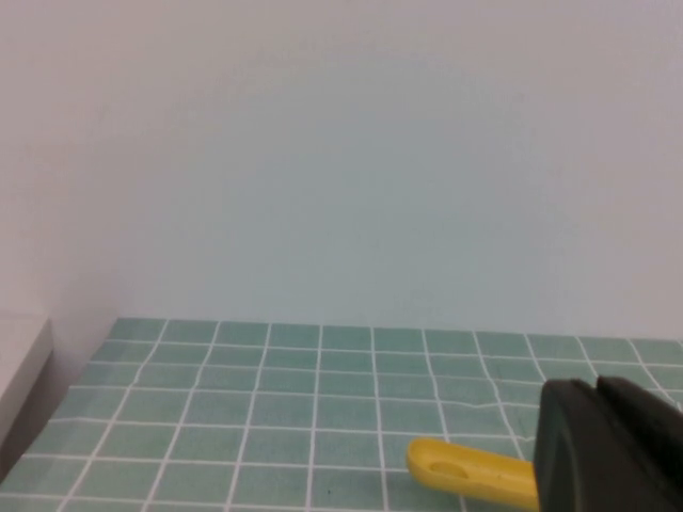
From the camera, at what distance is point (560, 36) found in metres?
0.532

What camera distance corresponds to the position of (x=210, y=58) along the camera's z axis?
1.771 ft

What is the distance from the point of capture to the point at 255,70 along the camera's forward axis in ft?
1.788

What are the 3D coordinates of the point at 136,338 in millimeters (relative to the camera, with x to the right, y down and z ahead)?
(-193, 70, 617)

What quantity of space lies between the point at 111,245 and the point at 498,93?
0.384 metres

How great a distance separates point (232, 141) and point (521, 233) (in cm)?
28.4

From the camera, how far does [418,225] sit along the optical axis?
2.008 feet

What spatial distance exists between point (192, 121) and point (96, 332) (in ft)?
0.817

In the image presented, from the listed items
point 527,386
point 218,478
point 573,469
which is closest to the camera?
point 573,469

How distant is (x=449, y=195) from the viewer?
1.962ft

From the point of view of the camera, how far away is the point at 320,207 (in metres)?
0.603

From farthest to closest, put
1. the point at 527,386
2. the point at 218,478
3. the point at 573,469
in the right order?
1. the point at 527,386
2. the point at 218,478
3. the point at 573,469

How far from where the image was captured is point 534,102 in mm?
558

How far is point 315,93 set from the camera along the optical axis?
55.3 centimetres

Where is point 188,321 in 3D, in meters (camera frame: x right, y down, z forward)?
(-0.152, 0.057, 0.656)

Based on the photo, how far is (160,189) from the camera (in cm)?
59.4

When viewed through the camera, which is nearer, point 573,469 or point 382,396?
point 573,469

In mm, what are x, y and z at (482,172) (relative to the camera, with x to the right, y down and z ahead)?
(132, -85, 588)

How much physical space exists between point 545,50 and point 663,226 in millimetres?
209

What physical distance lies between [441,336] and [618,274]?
0.598 feet

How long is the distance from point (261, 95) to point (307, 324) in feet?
0.775

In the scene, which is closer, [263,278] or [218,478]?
[218,478]

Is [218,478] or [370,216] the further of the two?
[370,216]
